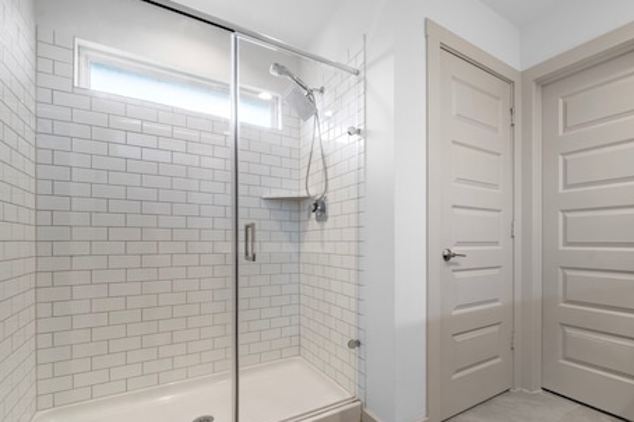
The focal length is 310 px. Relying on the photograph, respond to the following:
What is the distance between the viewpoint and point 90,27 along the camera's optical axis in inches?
83.4

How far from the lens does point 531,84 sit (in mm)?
1949

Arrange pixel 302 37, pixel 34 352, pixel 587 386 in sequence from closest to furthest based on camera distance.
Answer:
pixel 587 386, pixel 34 352, pixel 302 37

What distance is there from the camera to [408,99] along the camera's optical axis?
1599mm

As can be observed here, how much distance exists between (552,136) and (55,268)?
10.0 ft

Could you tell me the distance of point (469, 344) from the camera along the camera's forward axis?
1693 millimetres

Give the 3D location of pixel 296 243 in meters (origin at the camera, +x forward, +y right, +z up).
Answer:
(2.36, -0.12, -0.26)

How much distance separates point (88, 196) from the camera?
2.05 metres

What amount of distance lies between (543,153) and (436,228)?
39.8 inches

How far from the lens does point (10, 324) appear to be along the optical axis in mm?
1621

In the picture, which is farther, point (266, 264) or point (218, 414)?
point (266, 264)

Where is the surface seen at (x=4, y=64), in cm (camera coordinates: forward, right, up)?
(168, -136, 63)

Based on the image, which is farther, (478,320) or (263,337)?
(263,337)

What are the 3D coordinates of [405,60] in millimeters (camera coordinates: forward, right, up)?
(1610, 471, 752)

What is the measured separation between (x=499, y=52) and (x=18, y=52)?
2616 mm

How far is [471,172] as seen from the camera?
1788mm

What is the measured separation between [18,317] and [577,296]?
3000 millimetres

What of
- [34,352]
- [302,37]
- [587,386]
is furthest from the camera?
[302,37]

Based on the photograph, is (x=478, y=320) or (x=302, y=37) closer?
(x=478, y=320)

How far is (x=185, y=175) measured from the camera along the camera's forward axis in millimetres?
2258

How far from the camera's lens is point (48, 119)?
2.00 meters

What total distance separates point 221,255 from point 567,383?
2409 millimetres

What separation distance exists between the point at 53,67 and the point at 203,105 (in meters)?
0.74
